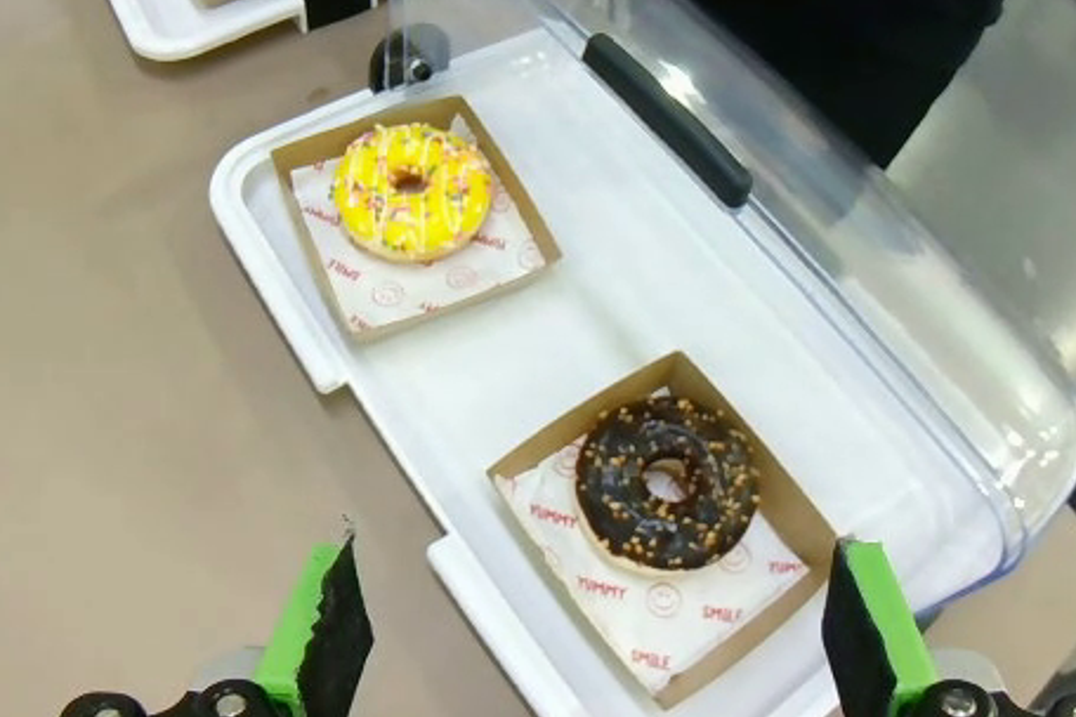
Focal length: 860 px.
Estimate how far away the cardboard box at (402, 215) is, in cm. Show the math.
Real size ≈ 13.4 cm
Opposite edges: (306, 251), (514, 174)
Apparent size = sqrt((514 - 306)^2 + (251 - 174)^2) = 222 px
Distance = focal length * real size / apparent size = 860 * 13.4 / 222 = 51.9 cm
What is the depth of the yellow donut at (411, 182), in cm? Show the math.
Real size ≈ 9.4 cm
Opposite edges: (333, 192), (491, 192)
Apparent size = 491 - 333 = 158 px
Distance = focal length * real size / apparent size = 860 * 9.4 / 158 = 51.2 cm
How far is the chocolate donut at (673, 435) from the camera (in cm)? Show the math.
Real size ≈ 9.2 cm
Opposite edges: (576, 483), (756, 483)
Apparent size = 756 - 576 = 180 px
Distance = focal length * real size / apparent size = 860 * 9.2 / 180 = 44.0 cm
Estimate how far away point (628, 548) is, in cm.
39.9
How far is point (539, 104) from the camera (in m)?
0.574
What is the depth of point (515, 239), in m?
0.505
